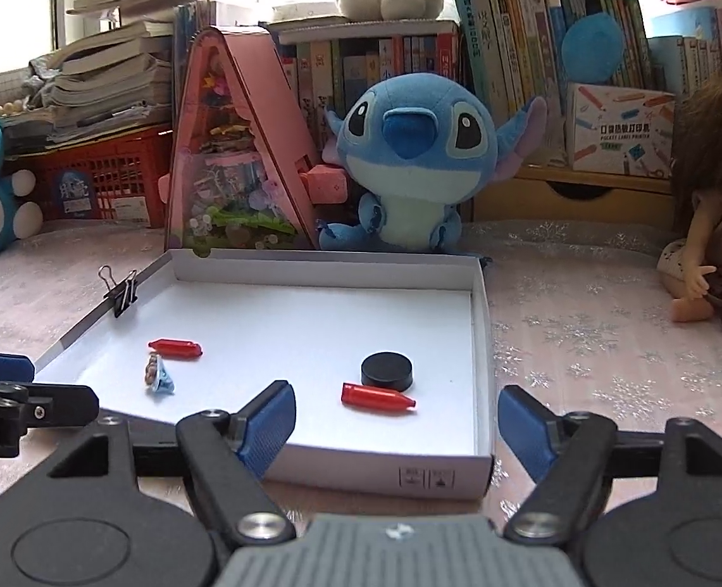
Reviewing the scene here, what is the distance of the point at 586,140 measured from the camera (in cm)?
44.9

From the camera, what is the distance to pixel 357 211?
47.9 centimetres

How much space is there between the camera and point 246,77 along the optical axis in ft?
1.310

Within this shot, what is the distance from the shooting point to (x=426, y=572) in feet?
0.160

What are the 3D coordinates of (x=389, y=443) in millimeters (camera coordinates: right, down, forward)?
(15, 86, 260)

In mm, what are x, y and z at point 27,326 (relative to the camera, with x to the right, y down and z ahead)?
(-334, 36, 384)

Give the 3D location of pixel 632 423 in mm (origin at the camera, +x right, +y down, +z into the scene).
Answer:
(167, 84, 252)

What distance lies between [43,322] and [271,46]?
37.2cm

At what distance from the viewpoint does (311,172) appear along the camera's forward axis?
1.531 feet

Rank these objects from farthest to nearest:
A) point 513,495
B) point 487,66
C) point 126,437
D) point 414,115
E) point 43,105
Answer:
point 43,105, point 487,66, point 414,115, point 513,495, point 126,437

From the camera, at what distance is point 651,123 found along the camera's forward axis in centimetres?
41.9

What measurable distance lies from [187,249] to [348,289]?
0.556 feet

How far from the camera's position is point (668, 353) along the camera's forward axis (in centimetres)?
30.8

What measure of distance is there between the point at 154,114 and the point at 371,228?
0.332 meters

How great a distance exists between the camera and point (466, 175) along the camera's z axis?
400 millimetres

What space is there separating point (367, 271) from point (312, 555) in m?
0.372

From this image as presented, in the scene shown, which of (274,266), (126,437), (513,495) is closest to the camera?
(126,437)

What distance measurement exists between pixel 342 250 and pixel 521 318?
0.562ft

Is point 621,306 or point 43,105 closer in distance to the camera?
point 621,306

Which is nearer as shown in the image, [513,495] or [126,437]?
[126,437]

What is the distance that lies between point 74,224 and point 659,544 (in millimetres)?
739

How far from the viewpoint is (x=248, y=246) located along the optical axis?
0.481 metres

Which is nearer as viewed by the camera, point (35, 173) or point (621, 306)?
point (621, 306)
